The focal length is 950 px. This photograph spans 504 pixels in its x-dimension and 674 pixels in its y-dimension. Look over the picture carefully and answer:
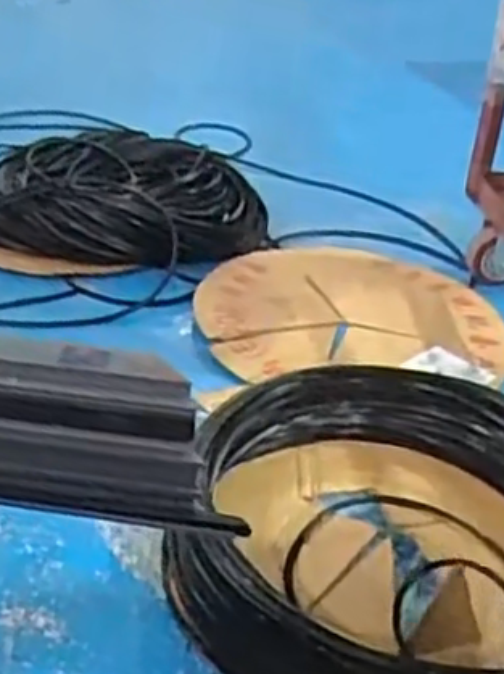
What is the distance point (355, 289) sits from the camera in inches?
61.38

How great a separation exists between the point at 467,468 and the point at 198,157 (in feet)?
2.757

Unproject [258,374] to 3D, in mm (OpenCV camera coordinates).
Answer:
(7, 52, 1329)

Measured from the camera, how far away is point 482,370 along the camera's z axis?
1.398m

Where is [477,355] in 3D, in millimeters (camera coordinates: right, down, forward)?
(322, 26, 1428)

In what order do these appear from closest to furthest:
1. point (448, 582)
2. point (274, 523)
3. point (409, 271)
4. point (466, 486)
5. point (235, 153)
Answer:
point (448, 582) → point (274, 523) → point (466, 486) → point (409, 271) → point (235, 153)

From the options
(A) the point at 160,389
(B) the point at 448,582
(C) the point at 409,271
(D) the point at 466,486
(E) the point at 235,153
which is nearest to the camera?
(A) the point at 160,389

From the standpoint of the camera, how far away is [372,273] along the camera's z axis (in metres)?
1.618

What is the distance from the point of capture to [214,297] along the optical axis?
4.829ft

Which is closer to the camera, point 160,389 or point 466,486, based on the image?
point 160,389

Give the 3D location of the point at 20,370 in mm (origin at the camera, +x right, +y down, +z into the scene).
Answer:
(-110, 16, 442)

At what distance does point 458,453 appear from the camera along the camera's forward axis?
3.927 feet

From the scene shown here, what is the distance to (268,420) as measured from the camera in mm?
1166

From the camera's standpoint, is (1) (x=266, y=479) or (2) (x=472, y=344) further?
(2) (x=472, y=344)

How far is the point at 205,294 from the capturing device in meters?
1.474

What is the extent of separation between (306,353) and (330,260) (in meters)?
0.291

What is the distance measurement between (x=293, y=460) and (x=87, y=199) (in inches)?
23.60

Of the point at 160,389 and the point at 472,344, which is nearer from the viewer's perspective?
the point at 160,389

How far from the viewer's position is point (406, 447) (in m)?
1.220

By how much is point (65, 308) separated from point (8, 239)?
20.7 cm

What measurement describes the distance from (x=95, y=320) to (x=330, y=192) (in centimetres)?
65.7

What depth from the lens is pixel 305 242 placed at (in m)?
1.671

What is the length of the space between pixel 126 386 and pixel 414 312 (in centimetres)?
112.8
